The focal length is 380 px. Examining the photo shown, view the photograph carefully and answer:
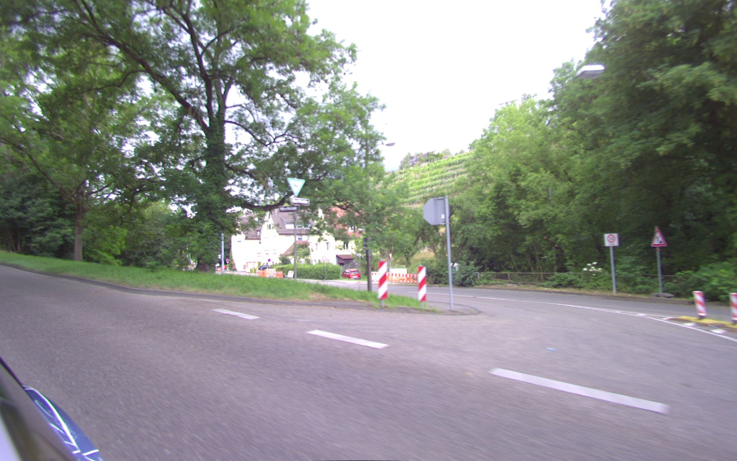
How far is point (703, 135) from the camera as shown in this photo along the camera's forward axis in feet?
46.8

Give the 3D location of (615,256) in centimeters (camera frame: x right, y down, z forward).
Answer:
(1451, 152, 2195)

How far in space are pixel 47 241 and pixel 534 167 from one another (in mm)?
37024

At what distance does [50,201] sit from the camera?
31.4m

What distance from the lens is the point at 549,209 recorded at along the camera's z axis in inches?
910

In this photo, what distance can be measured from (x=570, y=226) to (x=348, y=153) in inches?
604

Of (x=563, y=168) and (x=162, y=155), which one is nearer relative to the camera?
(x=162, y=155)

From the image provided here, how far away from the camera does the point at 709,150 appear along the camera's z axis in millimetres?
15478

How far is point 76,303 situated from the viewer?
28.8 ft

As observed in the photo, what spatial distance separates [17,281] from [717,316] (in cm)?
2234

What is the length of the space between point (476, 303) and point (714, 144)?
10875 mm

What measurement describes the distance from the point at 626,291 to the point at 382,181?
13082 mm

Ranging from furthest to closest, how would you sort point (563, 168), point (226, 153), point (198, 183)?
point (563, 168)
point (226, 153)
point (198, 183)

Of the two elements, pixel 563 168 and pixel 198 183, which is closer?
pixel 198 183

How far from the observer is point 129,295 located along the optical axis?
9954 mm

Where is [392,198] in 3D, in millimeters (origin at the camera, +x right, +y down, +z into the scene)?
(1201, -1213, 15299)

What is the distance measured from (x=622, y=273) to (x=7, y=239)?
43839mm

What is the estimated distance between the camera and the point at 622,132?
1496 cm

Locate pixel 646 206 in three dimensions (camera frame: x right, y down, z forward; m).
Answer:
(16.36, -1.26, 22.11)

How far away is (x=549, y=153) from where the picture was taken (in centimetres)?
2366

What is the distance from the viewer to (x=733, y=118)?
14315 millimetres

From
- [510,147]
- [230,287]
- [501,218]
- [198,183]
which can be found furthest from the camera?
[501,218]

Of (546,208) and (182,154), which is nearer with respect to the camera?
(182,154)
